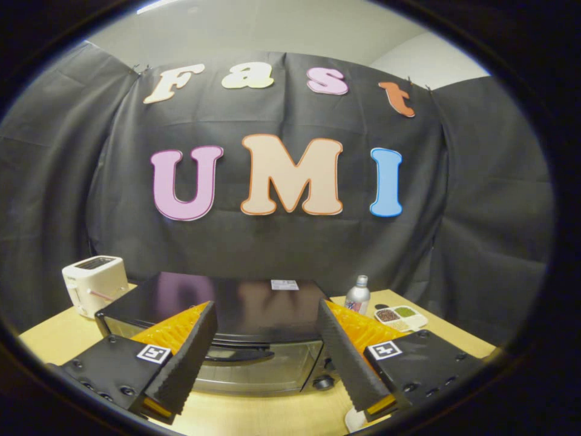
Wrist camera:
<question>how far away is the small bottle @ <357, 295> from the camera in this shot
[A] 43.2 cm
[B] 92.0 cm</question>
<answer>[A]</answer>
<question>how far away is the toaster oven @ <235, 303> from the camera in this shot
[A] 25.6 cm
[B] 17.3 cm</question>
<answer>[A]</answer>
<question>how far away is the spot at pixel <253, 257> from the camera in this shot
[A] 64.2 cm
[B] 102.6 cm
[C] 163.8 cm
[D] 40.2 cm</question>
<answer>[A]</answer>
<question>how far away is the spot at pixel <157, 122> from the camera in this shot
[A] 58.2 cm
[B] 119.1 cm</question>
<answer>[A]</answer>
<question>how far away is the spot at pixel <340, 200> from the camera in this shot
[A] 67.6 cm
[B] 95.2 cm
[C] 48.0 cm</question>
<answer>[A]</answer>
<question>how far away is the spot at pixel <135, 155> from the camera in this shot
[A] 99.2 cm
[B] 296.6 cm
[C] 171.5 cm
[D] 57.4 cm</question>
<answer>[D]</answer>
